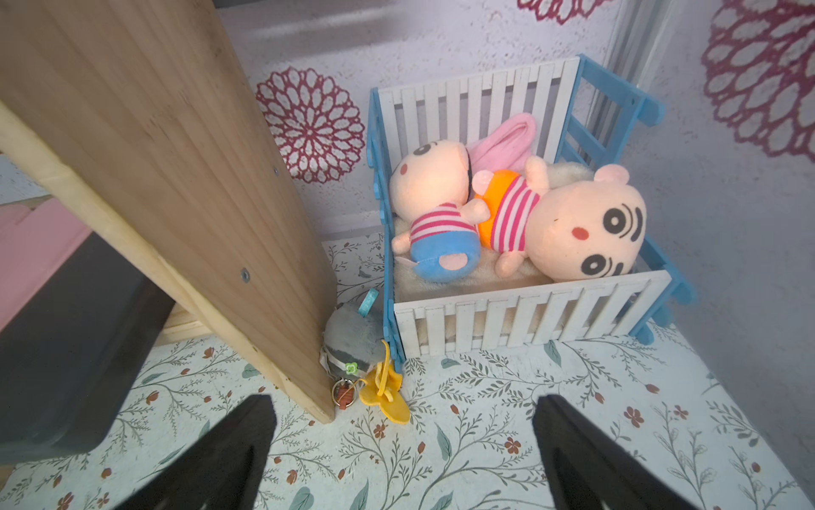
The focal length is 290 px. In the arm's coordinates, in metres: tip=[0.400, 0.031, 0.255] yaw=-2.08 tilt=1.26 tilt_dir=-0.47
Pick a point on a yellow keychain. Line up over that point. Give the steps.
Yellow keychain: at (383, 392)
Spot straight below the gripper: (438, 506)
Offset right in the picture ≈ -0.051 m
Offset up in the picture ≈ 0.085 m
Picture right, in the arm's axes = (cos(yaw), sin(yaw)) = (cos(-2.08), sin(-2.08)) = (-0.487, -0.873)
Picture up, in the arm's axes = (-sin(yaw), cos(yaw)) = (0.873, -0.487)
Move = offset right × picture right + offset up × picture up = -0.051 × (-0.487, -0.873) + 0.085 × (0.873, -0.487) = (0.099, 0.003) m
Goal = tip + move = (0.400, 0.031) + (0.099, 0.003) = (0.499, 0.034) m
Distance to move = √(0.099² + 0.003²) = 0.099 m
Lined up before moving (within 0.02 m)? 0.099 ≥ 0.02, so no
